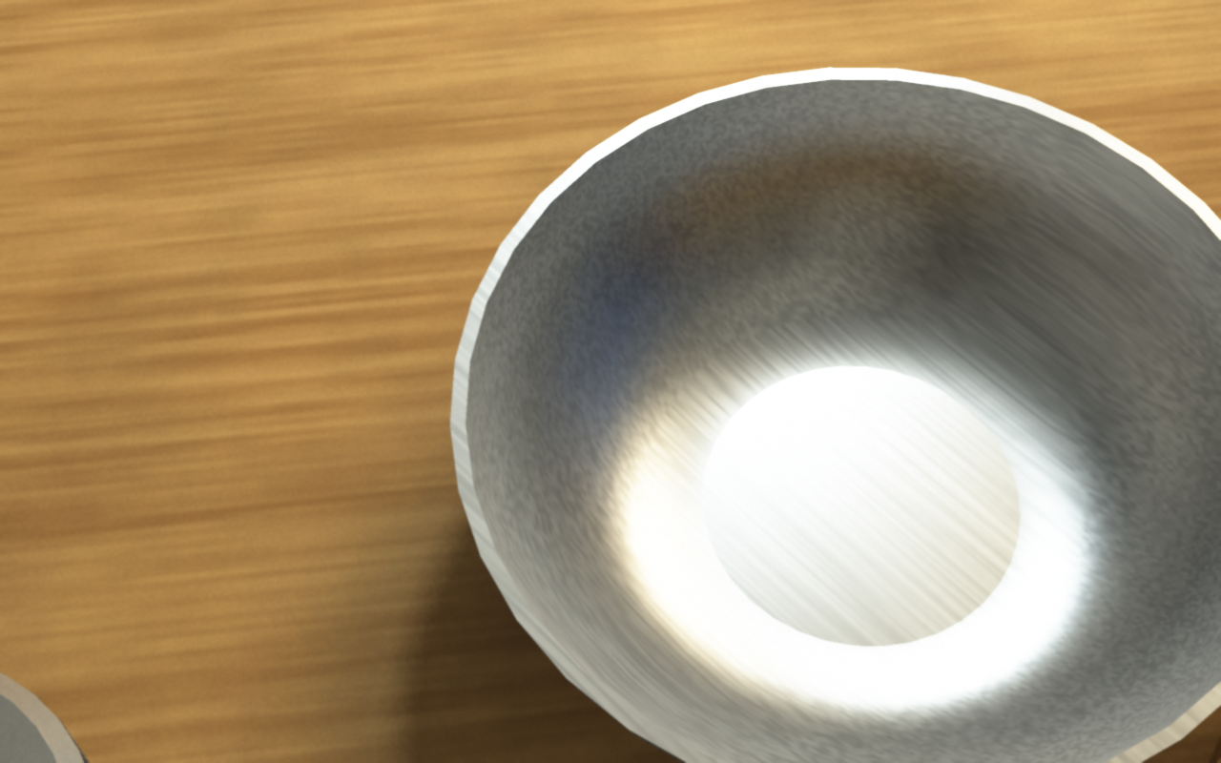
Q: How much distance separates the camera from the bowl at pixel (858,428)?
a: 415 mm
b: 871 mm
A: a
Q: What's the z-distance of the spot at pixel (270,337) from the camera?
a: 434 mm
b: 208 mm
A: a
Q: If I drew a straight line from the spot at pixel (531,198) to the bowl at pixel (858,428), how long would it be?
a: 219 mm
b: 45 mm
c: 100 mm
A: c
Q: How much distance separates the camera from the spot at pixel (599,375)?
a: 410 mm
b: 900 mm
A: a
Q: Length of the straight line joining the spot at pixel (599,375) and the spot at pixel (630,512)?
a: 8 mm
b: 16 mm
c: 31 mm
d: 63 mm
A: c
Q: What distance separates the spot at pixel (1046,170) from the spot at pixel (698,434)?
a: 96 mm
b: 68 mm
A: a
